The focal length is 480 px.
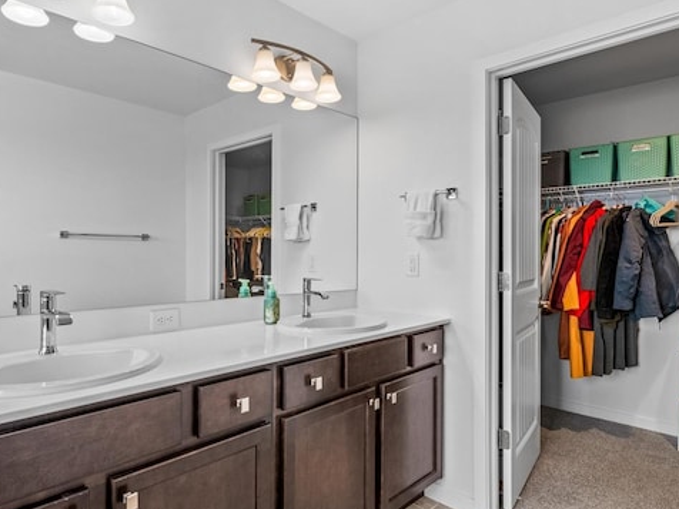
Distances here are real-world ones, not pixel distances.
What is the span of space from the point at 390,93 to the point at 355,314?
46.4 inches

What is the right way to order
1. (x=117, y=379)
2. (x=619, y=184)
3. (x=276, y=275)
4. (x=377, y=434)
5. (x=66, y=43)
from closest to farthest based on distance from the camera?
1. (x=117, y=379)
2. (x=66, y=43)
3. (x=377, y=434)
4. (x=276, y=275)
5. (x=619, y=184)

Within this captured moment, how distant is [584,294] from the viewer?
322cm

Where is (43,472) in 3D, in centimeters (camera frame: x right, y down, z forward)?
(-64, 47, 99)

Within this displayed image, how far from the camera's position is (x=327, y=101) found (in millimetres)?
2469

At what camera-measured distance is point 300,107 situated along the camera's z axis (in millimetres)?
2428

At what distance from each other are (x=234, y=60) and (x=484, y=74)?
1.12m

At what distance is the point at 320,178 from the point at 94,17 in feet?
4.22

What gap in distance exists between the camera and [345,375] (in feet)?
5.90

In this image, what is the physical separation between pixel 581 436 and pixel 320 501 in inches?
88.4

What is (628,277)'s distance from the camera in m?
3.10

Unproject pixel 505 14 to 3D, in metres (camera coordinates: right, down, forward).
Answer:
(0.73, -1.06, 2.20)

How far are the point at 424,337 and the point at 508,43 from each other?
1354 mm

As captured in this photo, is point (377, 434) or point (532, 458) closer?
point (377, 434)

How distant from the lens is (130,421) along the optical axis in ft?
3.73

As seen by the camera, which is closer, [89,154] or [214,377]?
[214,377]

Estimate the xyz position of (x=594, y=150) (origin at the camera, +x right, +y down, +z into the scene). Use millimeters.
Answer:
(1724, -711, 3448)

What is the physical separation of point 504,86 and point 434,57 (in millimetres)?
367

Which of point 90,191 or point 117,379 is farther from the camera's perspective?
point 90,191

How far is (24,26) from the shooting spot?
1.48 m

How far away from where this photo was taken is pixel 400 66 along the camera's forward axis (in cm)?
254

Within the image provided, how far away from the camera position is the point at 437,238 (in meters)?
2.38

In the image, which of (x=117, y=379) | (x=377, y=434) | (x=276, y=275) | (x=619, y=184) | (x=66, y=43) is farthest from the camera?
(x=619, y=184)
